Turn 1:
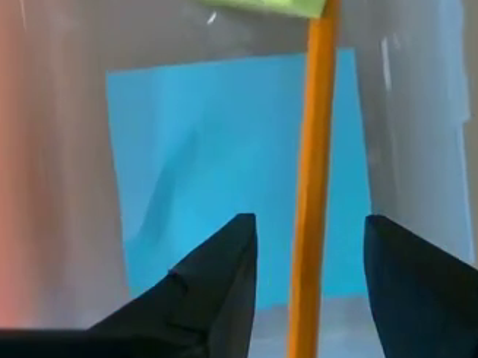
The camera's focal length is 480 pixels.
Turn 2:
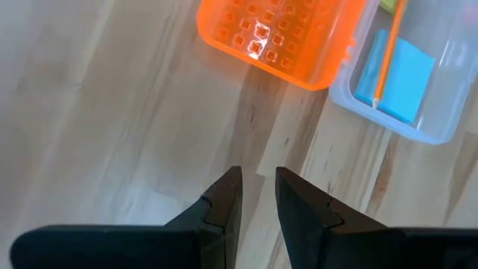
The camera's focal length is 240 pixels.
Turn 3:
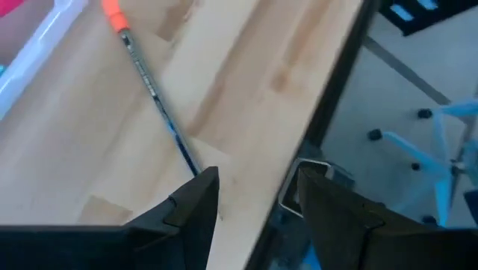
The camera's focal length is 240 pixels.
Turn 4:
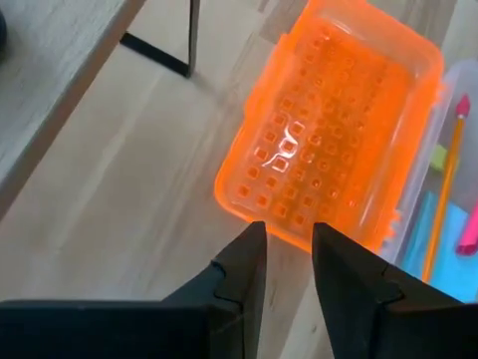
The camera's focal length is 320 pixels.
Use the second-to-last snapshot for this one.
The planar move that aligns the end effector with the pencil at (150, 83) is 7.9 cm to the left and 3.1 cm up.
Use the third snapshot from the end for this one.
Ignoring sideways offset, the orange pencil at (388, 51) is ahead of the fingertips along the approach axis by 16.4 cm.
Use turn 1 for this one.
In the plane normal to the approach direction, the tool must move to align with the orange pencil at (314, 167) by 0.1 cm to the left and 1.4 cm up.
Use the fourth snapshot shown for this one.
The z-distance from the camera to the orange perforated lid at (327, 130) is 28.5 cm.
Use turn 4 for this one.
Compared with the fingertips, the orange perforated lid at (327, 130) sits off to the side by 4.5 cm to the right.
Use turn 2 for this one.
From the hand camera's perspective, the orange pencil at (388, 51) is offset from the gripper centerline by 5.3 cm up.
